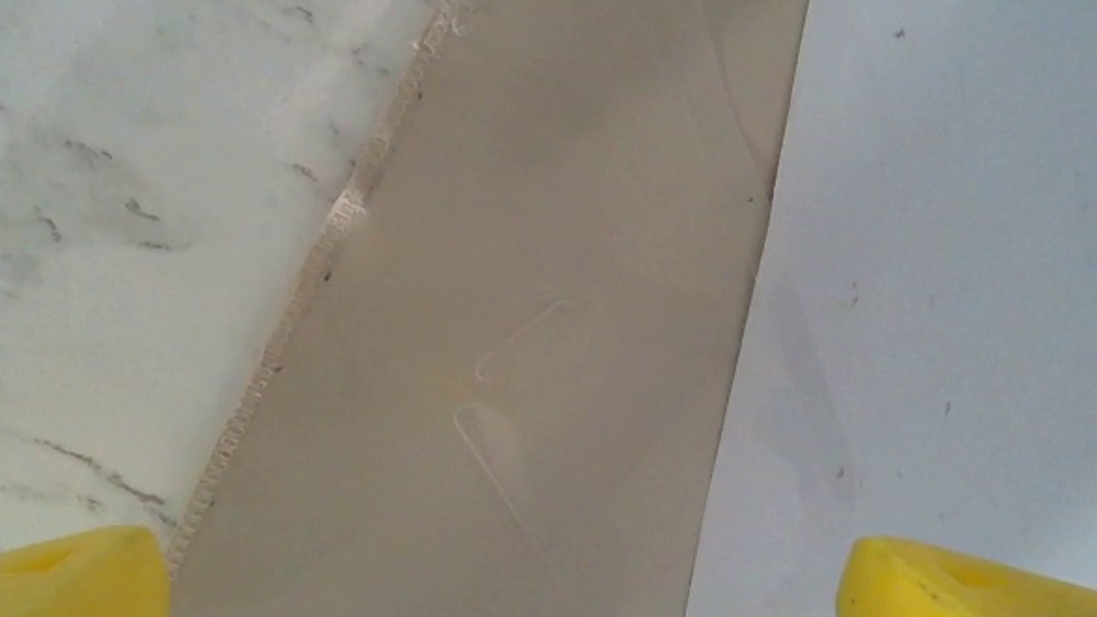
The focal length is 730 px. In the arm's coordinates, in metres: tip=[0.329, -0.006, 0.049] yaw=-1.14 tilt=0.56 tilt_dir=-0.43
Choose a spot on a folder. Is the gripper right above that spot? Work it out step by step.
Folder: at (518, 365)
Spot straight below the gripper: (411, 477)
Offset right in the picture: about 0.021 m
Offset up in the picture: about 0.019 m
Picture right, in the arm's axes = (cos(yaw), sin(yaw)) = (cos(-1.14), sin(-1.14)) = (0.418, -0.909)
Picture up, in the arm's axes = (-sin(yaw), cos(yaw)) = (0.909, 0.418)
Move = offset right * picture right + offset up * picture up = 0.021 * (0.418, -0.909) + 0.019 * (0.909, 0.418) = (0.026, -0.011) m
New position = tip + move = (0.329, -0.006) + (0.026, -0.011) = (0.355, -0.017) m
Distance to move = sqrt(0.026^2 + (-0.011)^2) = 0.028 m
Lined up (within 0.02 m)? 0.028 >= 0.02, so no
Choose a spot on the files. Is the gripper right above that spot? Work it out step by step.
Files: at (948, 234)
Spot straight below the gripper: (411, 477)
Offset right in the picture: about 0.133 m
Offset up in the picture: about 0.043 m
Picture right, in the arm's axes = (cos(yaw), sin(yaw)) = (cos(-1.14), sin(-1.14)) = (0.418, -0.909)
Picture up, in the arm's axes = (-sin(yaw), cos(yaw)) = (0.909, 0.418)
Move = offset right * picture right + offset up * picture up = 0.133 * (0.418, -0.909) + 0.043 * (0.909, 0.418) = (0.095, -0.103) m
New position = tip + move = (0.329, -0.006) + (0.095, -0.103) = (0.424, -0.109) m
Distance to move = sqrt(0.095^2 + (-0.103)^2) = 0.140 m
Lined up (within 0.02 m)? 0.140 >= 0.02, so no
